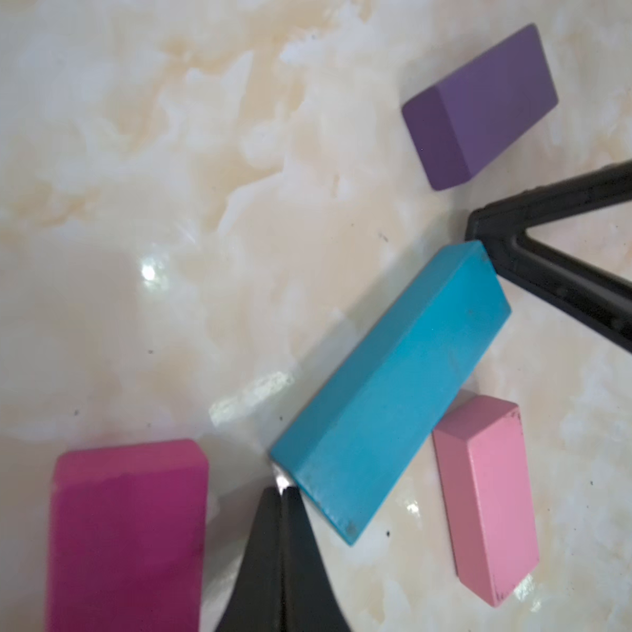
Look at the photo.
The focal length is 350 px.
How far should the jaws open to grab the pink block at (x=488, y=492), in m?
0.031
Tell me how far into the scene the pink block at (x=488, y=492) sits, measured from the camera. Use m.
0.117
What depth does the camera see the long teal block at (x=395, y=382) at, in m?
0.096
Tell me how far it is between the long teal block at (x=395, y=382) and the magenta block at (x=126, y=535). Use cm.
7.0
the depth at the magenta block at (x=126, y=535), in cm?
6.8
